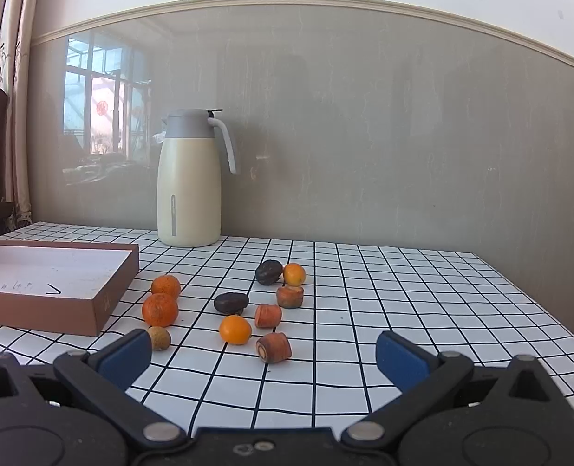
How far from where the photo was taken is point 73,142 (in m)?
0.78

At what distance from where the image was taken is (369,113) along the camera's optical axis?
28.34 inches

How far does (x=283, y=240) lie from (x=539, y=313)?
538 millimetres

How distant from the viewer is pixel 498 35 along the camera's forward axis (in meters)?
0.64

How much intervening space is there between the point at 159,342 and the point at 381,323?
0.27 meters

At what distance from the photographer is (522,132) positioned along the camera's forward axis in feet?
2.26

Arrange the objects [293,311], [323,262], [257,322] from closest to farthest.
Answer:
1. [257,322]
2. [293,311]
3. [323,262]

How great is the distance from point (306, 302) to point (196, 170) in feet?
1.13

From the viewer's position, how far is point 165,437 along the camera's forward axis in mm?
51

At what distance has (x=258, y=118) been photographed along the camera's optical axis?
0.74 meters

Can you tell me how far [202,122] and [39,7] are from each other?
0.79 metres

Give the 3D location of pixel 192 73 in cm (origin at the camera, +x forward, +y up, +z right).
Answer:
(72.5, 37.7, -21.5)

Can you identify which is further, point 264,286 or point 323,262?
point 323,262

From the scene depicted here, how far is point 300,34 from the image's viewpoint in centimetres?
68.9

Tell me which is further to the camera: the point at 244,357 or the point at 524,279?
the point at 524,279

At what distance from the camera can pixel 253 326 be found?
1.301 feet

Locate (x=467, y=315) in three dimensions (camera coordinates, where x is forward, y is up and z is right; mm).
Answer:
(436, -114, 260)

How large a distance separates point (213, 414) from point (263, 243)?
1.631 feet

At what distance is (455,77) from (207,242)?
0.68 meters

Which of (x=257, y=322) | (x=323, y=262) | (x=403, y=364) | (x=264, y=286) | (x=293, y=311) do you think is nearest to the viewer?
(x=403, y=364)

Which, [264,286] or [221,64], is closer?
[264,286]

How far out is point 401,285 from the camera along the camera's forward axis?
21.34 inches

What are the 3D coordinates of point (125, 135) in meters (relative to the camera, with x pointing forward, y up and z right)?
(0.770, 0.249, -0.397)
